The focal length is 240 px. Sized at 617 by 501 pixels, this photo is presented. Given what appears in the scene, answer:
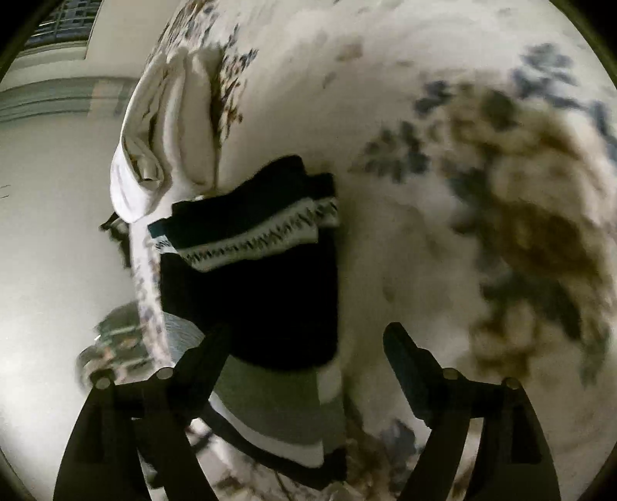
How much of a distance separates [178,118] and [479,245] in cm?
32.8

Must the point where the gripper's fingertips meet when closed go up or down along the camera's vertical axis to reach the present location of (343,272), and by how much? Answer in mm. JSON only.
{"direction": "up", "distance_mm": 28}

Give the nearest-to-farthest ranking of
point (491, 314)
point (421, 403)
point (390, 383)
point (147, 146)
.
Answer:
point (421, 403) < point (491, 314) < point (390, 383) < point (147, 146)

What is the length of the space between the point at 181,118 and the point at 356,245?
27.3 cm

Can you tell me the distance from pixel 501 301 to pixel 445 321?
0.031 meters

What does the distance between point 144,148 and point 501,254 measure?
32.8 centimetres

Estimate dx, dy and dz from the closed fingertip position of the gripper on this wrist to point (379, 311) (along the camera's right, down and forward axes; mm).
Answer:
(36, -6, 2)

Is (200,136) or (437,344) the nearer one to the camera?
(437,344)

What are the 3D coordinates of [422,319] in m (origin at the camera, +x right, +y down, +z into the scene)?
(0.056, 0.031, 0.113)

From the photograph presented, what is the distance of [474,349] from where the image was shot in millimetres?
91

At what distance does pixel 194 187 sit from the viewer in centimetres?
24.4

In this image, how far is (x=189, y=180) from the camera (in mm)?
238

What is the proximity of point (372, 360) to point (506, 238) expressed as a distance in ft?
0.339

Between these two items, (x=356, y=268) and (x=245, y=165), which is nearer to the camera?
(x=356, y=268)

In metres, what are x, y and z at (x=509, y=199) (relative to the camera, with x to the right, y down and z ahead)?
(0.086, -0.027, 0.076)

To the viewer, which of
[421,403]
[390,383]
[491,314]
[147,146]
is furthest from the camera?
[147,146]

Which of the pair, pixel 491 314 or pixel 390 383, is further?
pixel 390 383

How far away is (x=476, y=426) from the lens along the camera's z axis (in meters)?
0.081

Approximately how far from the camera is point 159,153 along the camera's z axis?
0.216 m

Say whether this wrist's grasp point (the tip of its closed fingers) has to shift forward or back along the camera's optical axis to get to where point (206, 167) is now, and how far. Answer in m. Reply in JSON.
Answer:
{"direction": "forward", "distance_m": 0.124}

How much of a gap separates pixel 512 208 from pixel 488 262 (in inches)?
1.07

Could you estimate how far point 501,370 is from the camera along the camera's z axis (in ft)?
0.261

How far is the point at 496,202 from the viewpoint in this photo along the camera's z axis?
0.268 ft

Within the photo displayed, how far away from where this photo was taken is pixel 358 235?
0.451ft

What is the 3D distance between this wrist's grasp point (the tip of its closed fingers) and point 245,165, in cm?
17.3

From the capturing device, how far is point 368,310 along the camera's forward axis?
13.6 cm

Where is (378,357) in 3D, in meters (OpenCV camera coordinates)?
(0.039, 0.060, 0.133)
